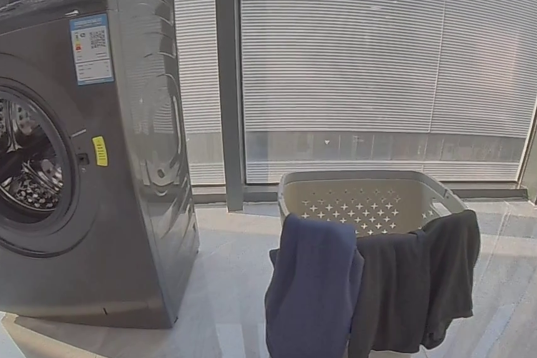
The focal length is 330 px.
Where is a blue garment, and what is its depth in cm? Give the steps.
Position in the image: (311, 297)
Edges: (268, 289), (355, 304)
Span in pixels = sqrt((355 - 268)^2 + (304 - 289)^2) = 88 px
Actual span ≈ 16.6 cm
Depth = focal length * actual span / span in pixels = 330 * 16.6 / 88 = 62.3 cm
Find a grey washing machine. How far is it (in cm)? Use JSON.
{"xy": [40, 147], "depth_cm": 66.2}
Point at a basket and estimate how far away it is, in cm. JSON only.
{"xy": [378, 200], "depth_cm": 81.4}
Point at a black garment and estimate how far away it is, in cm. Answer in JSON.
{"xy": [415, 287], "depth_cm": 58.2}
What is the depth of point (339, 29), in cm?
115.2
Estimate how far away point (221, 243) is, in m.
1.129
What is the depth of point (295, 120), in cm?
132.4
